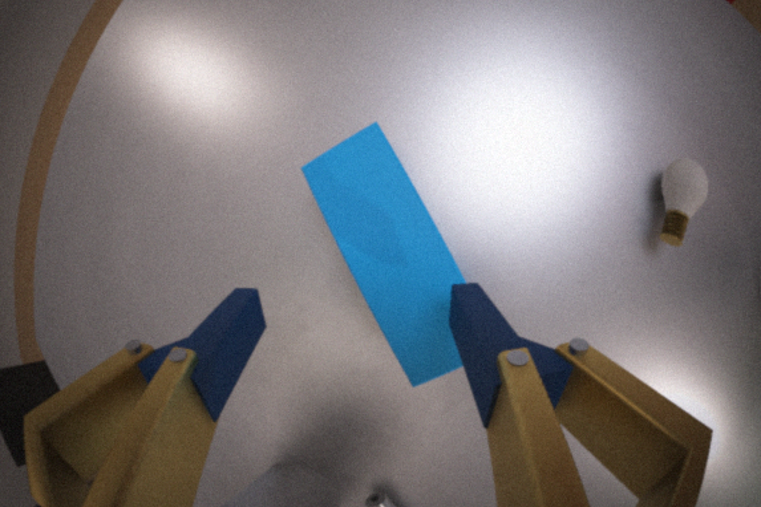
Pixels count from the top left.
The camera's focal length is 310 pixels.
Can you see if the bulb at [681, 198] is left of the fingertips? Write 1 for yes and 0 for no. 0
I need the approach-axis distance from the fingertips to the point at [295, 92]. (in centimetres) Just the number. 9.4
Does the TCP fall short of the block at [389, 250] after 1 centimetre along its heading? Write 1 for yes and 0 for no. 1
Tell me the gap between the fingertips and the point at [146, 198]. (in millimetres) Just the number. 197
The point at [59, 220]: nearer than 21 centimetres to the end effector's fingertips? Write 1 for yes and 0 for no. 0
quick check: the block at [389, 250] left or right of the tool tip right
